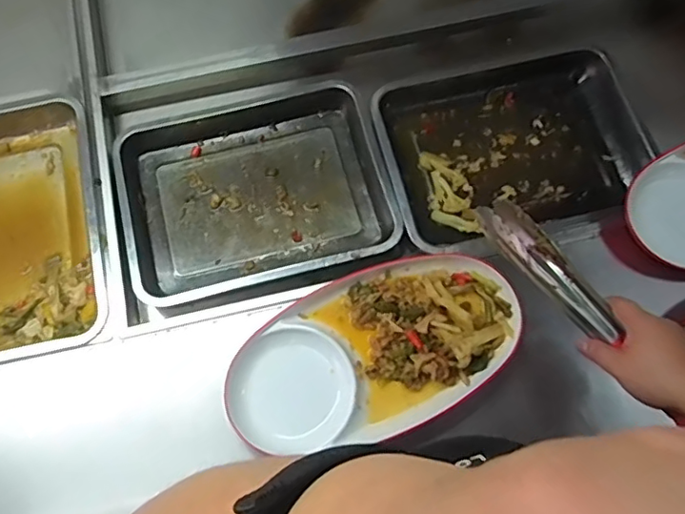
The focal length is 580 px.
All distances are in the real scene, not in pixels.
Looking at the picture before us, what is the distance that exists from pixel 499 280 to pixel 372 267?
148mm

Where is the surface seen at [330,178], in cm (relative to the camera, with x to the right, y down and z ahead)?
(-1.9, -11.1, 81.9)

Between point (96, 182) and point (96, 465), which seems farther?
point (96, 182)

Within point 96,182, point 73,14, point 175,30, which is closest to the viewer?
point 96,182

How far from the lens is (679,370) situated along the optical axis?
0.53 metres

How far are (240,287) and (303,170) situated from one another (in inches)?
8.13

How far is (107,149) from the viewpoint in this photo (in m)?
0.76

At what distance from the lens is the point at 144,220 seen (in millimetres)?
777

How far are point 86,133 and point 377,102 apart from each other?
1.312ft

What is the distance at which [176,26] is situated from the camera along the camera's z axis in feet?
3.25

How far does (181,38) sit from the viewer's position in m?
1.00

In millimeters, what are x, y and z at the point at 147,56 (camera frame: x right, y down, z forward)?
(-345, -352, 990)

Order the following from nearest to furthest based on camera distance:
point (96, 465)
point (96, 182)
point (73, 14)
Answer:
1. point (96, 465)
2. point (96, 182)
3. point (73, 14)

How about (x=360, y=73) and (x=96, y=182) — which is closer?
(x=96, y=182)

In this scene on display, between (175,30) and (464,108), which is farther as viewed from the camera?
(175,30)

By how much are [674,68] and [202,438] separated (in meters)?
0.98

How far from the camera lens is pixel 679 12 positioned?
907mm

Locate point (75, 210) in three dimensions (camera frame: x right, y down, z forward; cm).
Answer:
(-36.6, -6.4, 77.0)

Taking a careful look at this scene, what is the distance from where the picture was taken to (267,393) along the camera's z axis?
2.100 ft

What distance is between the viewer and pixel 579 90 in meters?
0.86

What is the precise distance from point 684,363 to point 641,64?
727 millimetres

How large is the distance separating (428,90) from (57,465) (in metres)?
0.69

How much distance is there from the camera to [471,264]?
0.70 metres
